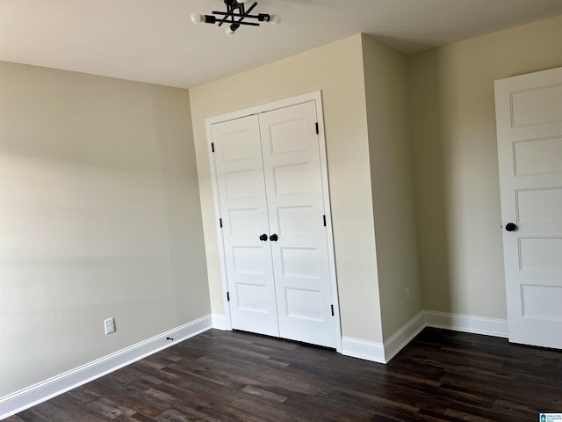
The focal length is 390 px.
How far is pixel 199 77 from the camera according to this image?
11.4ft

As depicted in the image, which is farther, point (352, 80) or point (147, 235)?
point (147, 235)

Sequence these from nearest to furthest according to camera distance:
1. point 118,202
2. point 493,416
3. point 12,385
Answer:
point 493,416 → point 12,385 → point 118,202

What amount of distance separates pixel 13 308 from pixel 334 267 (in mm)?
2287

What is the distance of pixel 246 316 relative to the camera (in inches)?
147

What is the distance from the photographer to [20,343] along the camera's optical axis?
2.69 meters

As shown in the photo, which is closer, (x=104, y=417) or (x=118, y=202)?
(x=104, y=417)

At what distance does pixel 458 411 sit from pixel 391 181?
1633 millimetres

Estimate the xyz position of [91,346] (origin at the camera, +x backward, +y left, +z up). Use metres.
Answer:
(-3.07, 1.48, -1.06)

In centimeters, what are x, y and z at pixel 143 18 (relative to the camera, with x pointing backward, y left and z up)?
(-223, 78, 110)

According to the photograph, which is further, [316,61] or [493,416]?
[316,61]

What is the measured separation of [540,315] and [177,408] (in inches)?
105

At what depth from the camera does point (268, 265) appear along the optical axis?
350 centimetres

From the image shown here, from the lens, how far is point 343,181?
2.97m

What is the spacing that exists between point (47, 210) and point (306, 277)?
6.68ft

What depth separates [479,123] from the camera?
123 inches

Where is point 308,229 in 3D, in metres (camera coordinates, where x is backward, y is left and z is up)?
(-3.21, -0.23, -0.15)

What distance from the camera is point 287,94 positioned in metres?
3.19

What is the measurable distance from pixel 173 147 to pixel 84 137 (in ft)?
2.72

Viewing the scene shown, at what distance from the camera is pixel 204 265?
394 cm

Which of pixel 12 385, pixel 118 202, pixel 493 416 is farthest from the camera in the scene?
pixel 118 202

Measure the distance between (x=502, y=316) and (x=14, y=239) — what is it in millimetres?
3703

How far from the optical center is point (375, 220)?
2869 millimetres
